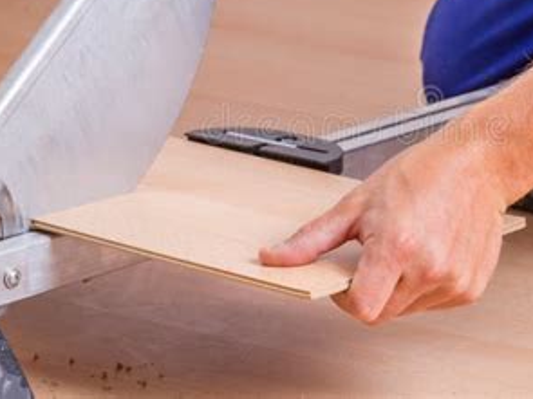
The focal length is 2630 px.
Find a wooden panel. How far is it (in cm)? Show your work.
Location: (221, 217)
Opposite edges: (40, 217), (521, 228)
Apparent size = sqrt((521 - 40)**2 + (228 - 217)**2) = 481 px
Physical size ~ 25.9 cm
Distance from the camera = focal length * physical size / apparent size = 2630 * 25.9 / 481 = 141.6 cm
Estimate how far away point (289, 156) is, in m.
1.541
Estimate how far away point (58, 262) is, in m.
1.389
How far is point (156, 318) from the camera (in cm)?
151.4
